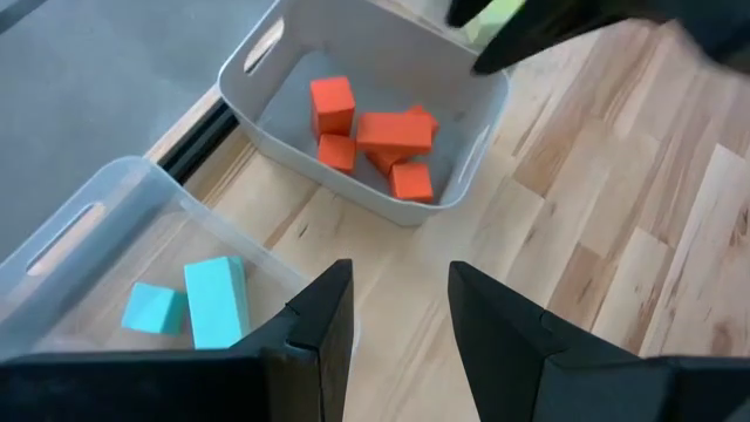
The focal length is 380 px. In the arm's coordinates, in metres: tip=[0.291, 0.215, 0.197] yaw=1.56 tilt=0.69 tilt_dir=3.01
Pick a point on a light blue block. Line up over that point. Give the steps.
Light blue block: pixel (157, 304)
Where the gripper would land: (366, 324)
Offset right in the image: about -0.146 m
Offset up in the image: about 0.010 m
Image right, in the arm's axes = (cos(yaw), sin(yaw)) = (cos(1.56), sin(1.56)) = (0.011, 1.000)
Image up, in the arm's axes = (-sin(yaw), cos(yaw)) = (-1.000, 0.011)
Move = offset right * image right + offset up * image up = -0.146 * (0.011, 1.000) + 0.010 * (-1.000, 0.011) = (-0.012, -0.146) m
Goal = tip + move = (0.291, 0.215) + (-0.012, -0.146) = (0.279, 0.069) m
Length of the move = sqrt((-0.012)^2 + (-0.146)^2) = 0.146 m
Already lined up (within 0.02 m)? 0.146 >= 0.02, so no
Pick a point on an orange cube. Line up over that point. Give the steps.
Orange cube: pixel (334, 106)
Where the gripper would land: (366, 324)
Offset right in the image: about -0.030 m
Offset up in the image: about 0.157 m
Image right, in the arm's axes = (cos(yaw), sin(yaw)) = (cos(1.56), sin(1.56)) = (0.011, 1.000)
Image up, in the arm's axes = (-sin(yaw), cos(yaw)) = (-1.000, 0.011)
Move = offset right * image right + offset up * image up = -0.030 * (0.011, 1.000) + 0.157 * (-1.000, 0.011) = (-0.157, -0.028) m
Goal = tip + move = (0.291, 0.215) + (-0.157, -0.028) = (0.134, 0.187) m
Length of the move = sqrt((-0.157)^2 + (-0.028)^2) = 0.159 m
Already lined up (within 0.02 m)? 0.159 >= 0.02, so no
